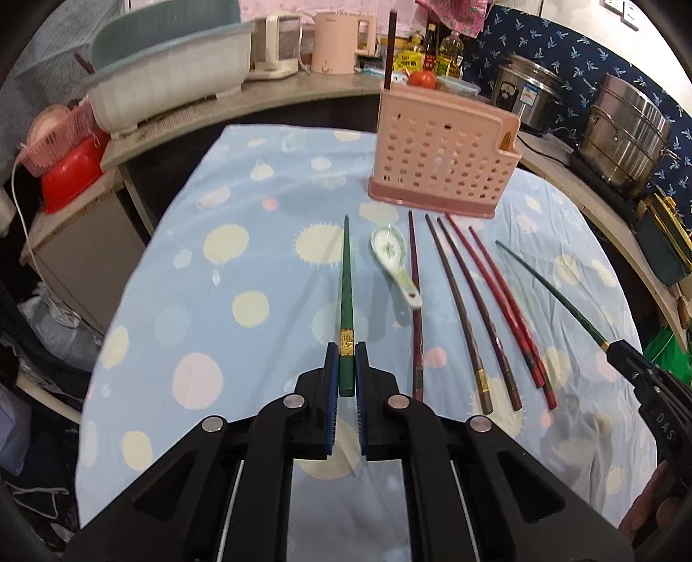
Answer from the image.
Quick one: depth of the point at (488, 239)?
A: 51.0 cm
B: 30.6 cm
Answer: B
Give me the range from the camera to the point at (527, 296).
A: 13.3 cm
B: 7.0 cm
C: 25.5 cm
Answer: C
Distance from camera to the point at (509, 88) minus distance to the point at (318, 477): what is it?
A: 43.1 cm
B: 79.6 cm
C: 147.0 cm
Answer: A
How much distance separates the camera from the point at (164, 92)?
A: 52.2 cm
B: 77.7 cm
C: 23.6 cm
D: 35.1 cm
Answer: D
